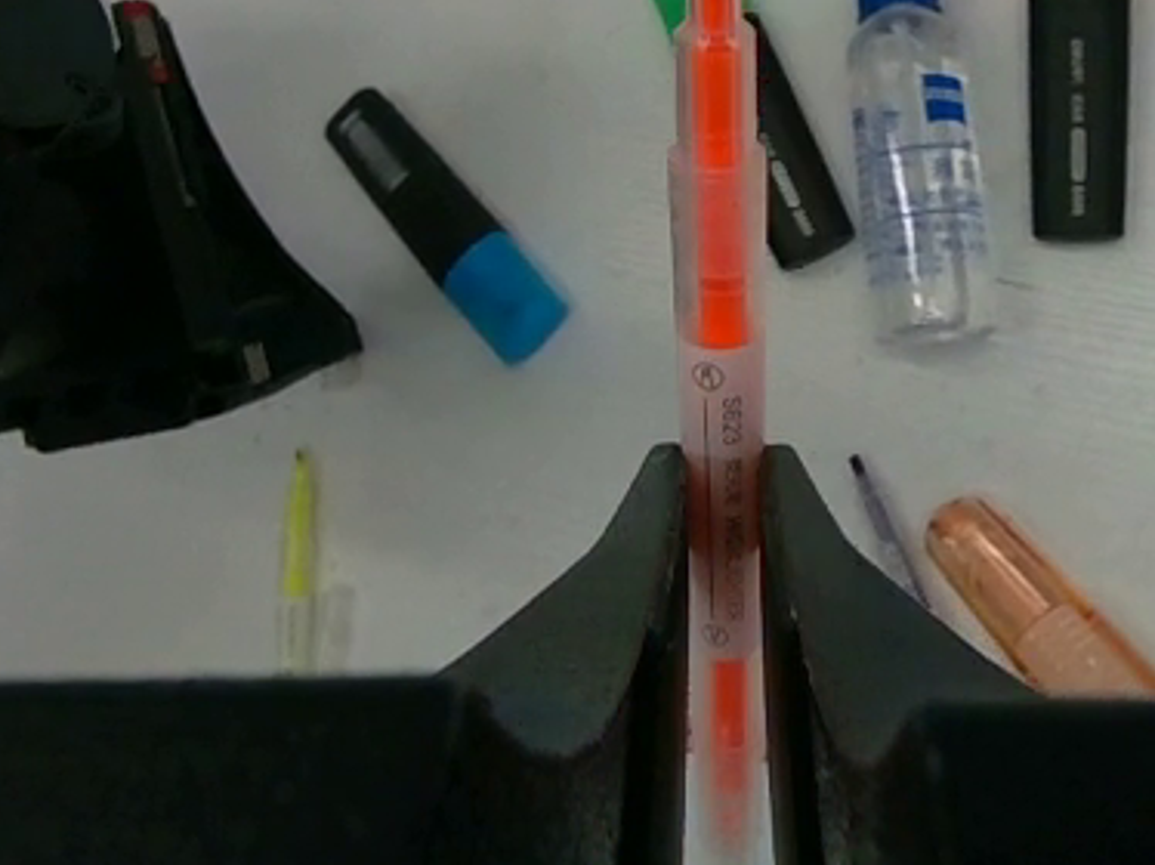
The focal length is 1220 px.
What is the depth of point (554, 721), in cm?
7.0
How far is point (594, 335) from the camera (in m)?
0.363
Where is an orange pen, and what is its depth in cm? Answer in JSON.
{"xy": [711, 159], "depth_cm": 11.8}
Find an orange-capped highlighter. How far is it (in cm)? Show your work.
Position in the image: (1076, 35)
Opposite edges: (1028, 48), (1127, 50)
Span in the image = √((1127 − 1028)² + (50 − 48)²) = 99 px
True span ≈ 2.6 cm
Distance from the camera = focal length × true span ÷ span in the image = 1220 × 2.6 ÷ 99 = 32.0 cm
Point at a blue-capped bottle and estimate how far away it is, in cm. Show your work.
Position in the image: (924, 233)
Opposite edges: (852, 113), (972, 105)
Span in the image = √((972 − 852)² + (113 − 105)²) = 120 px
True span ≈ 3.2 cm
Distance from the camera = focal length × true span ÷ span in the image = 1220 × 3.2 ÷ 120 = 32.5 cm
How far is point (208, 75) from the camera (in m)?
0.421
